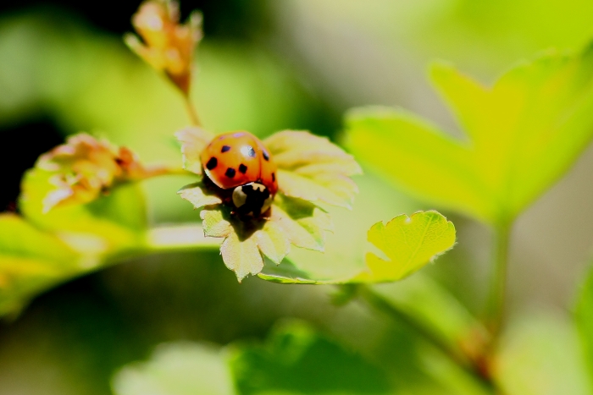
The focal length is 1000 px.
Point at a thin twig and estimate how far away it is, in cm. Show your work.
Pixel: (498, 283)
Opposite edges: (492, 348), (504, 223)
Size in the image = √((504 - 492)² + (348 - 223)²) = 126 px
True size ≈ 1.0 cm
Depth = focal length × true size / size in the image = 1000 × 1.0 / 126 = 7.9 cm
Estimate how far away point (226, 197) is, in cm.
5.9
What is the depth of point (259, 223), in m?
0.06
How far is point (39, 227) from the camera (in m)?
0.07
